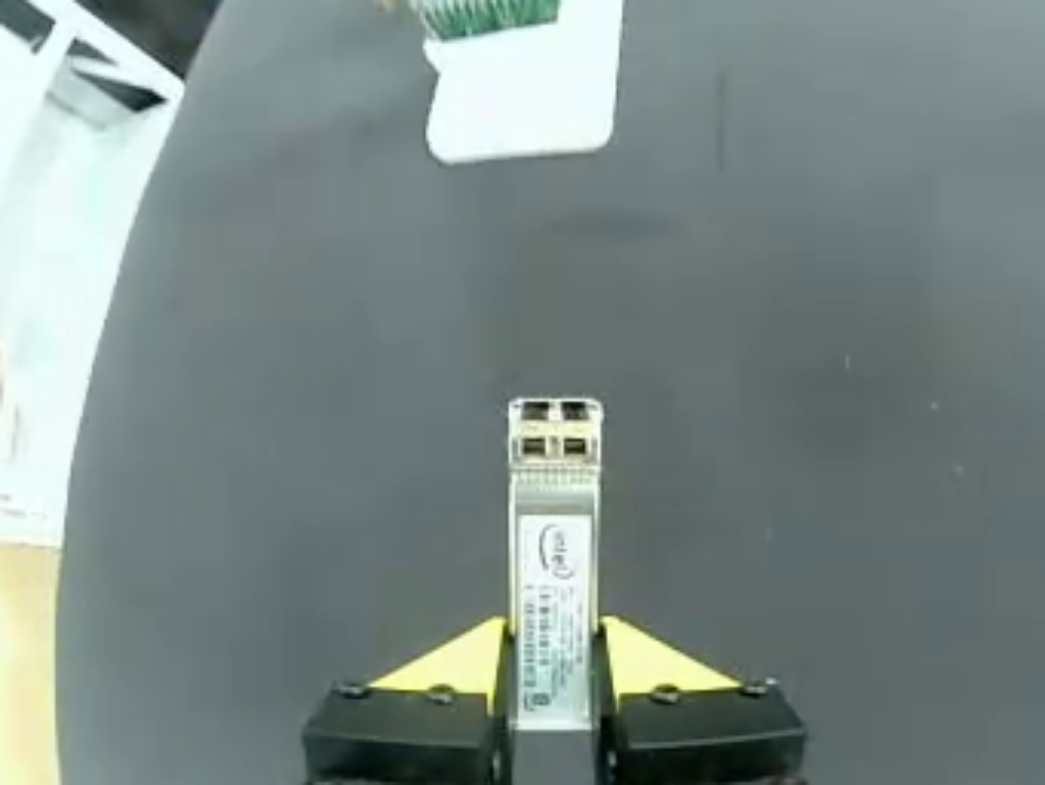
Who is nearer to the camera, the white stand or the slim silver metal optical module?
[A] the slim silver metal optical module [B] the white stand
A

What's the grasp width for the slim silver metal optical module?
0.015 m

